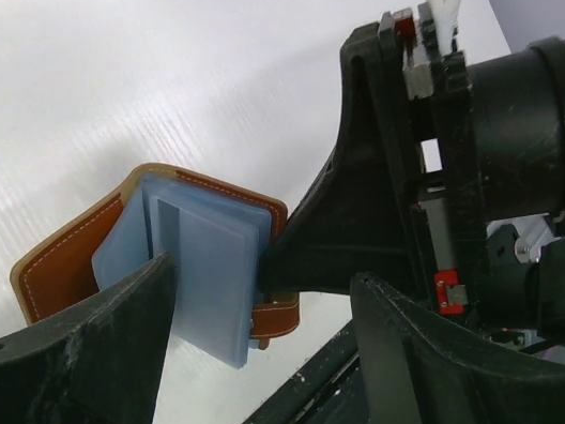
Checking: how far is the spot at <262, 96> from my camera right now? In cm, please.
Approx. 33.2 cm.

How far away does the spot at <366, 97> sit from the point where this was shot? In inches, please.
Approx. 5.4 in.

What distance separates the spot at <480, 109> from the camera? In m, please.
Approx. 0.130 m.

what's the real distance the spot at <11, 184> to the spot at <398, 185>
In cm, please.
Approx. 21.2 cm.

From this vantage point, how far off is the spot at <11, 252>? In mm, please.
Approx. 227 mm.

